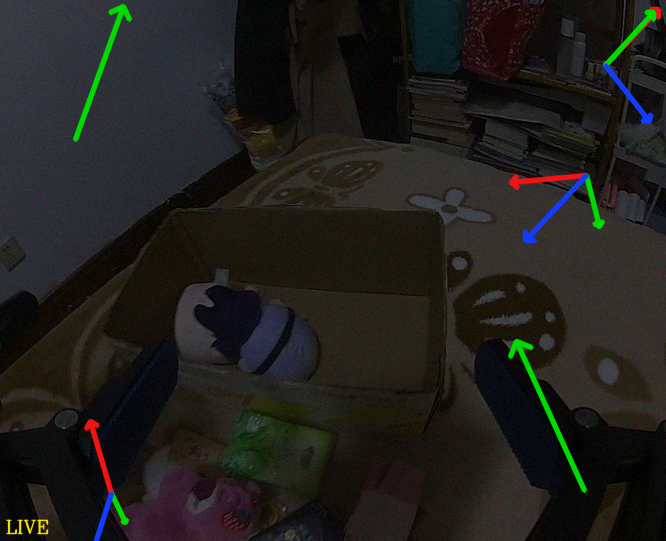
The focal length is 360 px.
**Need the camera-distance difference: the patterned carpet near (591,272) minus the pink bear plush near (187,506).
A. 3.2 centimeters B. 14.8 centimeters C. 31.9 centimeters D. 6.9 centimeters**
B. 14.8 centimeters

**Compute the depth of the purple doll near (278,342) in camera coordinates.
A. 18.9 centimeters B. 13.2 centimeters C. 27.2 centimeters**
C. 27.2 centimeters

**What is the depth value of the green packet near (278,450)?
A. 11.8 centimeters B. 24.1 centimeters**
B. 24.1 centimeters

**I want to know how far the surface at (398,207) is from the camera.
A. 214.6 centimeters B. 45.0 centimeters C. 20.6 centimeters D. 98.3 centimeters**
B. 45.0 centimeters

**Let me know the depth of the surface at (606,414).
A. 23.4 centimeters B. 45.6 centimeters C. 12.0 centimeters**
A. 23.4 centimeters

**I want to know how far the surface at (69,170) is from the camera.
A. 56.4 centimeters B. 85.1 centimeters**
B. 85.1 centimeters

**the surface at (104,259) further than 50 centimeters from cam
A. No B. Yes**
B. Yes

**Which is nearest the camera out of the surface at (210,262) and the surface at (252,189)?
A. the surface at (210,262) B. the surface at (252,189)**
A. the surface at (210,262)

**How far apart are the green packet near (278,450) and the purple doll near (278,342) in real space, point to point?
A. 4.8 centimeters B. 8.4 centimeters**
B. 8.4 centimeters

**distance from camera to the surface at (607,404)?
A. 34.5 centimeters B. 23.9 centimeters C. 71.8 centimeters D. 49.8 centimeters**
B. 23.9 centimeters

